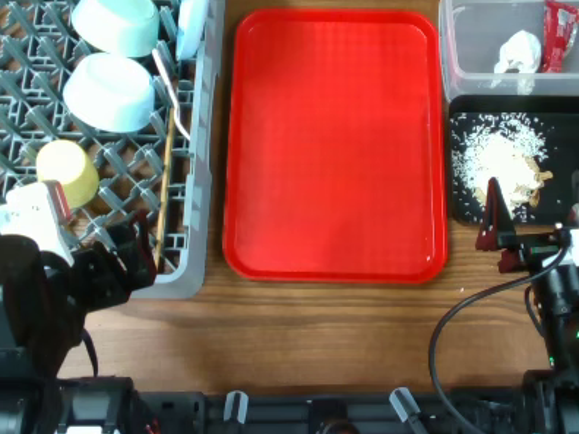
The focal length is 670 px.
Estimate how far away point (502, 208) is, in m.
0.702
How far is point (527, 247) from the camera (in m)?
0.676
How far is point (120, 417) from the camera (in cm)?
67.2
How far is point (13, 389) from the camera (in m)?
0.460
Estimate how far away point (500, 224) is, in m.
0.687
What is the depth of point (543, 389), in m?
0.660
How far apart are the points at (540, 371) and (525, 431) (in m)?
0.070
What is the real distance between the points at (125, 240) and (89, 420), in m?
0.203
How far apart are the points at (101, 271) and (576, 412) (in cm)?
46.1
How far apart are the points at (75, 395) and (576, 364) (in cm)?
50.1
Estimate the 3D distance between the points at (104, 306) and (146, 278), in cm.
4.5
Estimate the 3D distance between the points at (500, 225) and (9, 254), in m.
0.463
